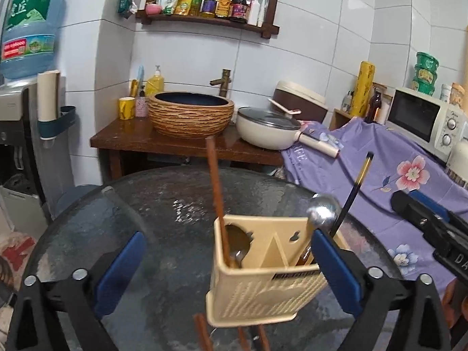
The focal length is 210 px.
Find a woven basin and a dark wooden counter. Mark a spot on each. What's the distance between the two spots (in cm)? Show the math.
Woven basin: at (190, 114), depth ~ 73.1 cm
Dark wooden counter: at (175, 143), depth ~ 76.6 cm
Gap in the image plane ~ 11.9 cm
Depth gap = 76.6 - 73.1 = 3.5 cm
Straight-line distance = sqrt(gap in the image plane**2 + depth gap**2) = sqrt(11.9**2 + 3.5**2) = 12.4 cm
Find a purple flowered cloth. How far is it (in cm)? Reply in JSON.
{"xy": [381, 173], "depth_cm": 72.9}
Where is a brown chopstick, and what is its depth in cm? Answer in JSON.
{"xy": [215, 190], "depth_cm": 18.9}
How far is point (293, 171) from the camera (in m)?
0.803
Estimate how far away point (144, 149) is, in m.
0.742
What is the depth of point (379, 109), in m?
0.878
